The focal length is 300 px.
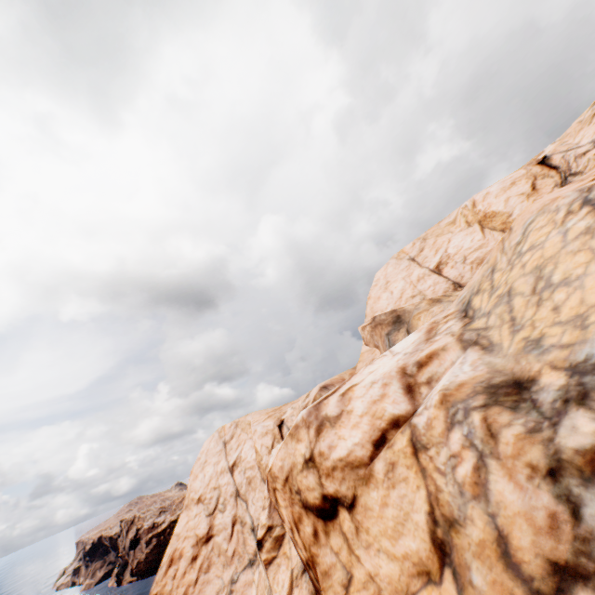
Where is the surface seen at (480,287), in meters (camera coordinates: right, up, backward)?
(8.00, 0.43, -13.03)

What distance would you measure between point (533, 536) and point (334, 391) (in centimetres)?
812

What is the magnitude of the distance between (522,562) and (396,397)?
5695 mm

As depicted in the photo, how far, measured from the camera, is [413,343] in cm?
1370

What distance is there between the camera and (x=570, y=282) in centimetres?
877

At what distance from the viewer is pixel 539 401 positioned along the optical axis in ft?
26.0

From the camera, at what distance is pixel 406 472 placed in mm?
10180

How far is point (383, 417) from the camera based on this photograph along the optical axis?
12.0 metres

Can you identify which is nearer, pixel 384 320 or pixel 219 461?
pixel 384 320

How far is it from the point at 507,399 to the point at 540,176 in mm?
25894

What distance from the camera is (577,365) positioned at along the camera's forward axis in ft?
24.6

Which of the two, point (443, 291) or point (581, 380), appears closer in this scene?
point (581, 380)

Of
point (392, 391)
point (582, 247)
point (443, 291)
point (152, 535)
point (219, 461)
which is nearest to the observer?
point (582, 247)

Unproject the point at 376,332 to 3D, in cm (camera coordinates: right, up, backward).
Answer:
(898, -398, -3400)

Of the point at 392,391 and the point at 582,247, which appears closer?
the point at 582,247

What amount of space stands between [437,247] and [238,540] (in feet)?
141

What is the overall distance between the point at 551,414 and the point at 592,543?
255 centimetres

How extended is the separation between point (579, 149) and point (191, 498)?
60146 mm

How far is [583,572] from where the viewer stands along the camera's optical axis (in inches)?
243

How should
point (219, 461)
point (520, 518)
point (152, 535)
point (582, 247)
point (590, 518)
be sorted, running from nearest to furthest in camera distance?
point (590, 518) < point (520, 518) < point (582, 247) < point (219, 461) < point (152, 535)

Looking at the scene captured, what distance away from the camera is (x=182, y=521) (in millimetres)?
43344

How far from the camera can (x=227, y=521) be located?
128ft

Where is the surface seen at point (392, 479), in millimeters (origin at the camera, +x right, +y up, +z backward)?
(3368, -6424, -10516)
